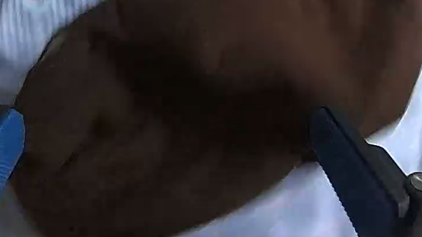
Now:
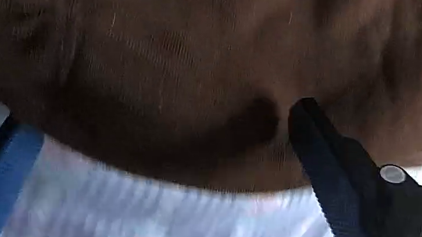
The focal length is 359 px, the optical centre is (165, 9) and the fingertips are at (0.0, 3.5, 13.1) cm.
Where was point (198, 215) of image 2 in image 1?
[239, 233]
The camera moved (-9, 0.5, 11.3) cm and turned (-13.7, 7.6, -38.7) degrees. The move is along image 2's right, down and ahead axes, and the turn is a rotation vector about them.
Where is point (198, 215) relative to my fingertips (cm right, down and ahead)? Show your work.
In image 1: (239, 233)
Lens distortion: too large to triangulate
Depth by eye ≈ 14.6 cm
Right of the camera ≈ 1.5 cm
Down from the camera ≈ 9.6 cm
Offset = (right, down, depth) − fingertips = (1.5, 9.6, 14.6) − (0.0, 3.5, 13.1) = (1.5, 6.1, 1.5) cm
Between the fingers? no
